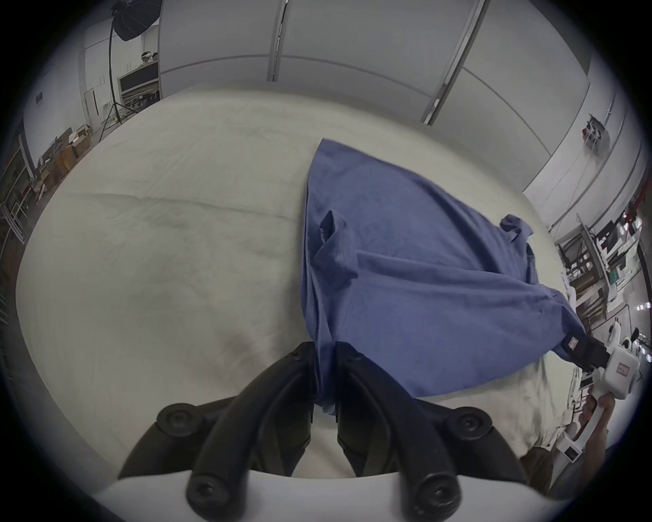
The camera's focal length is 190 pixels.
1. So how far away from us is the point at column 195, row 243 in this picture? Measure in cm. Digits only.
16.2
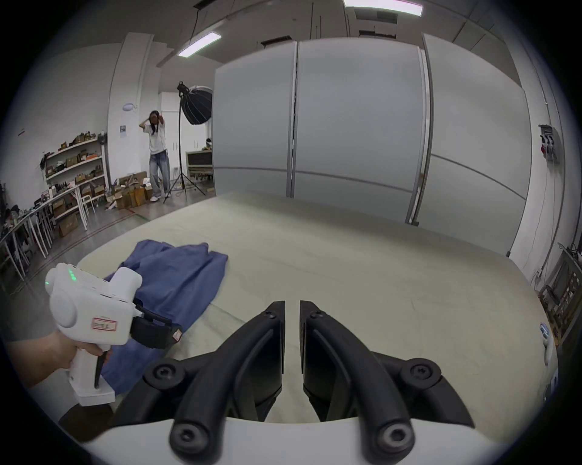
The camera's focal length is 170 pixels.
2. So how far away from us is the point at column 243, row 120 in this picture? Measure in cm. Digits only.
135.7
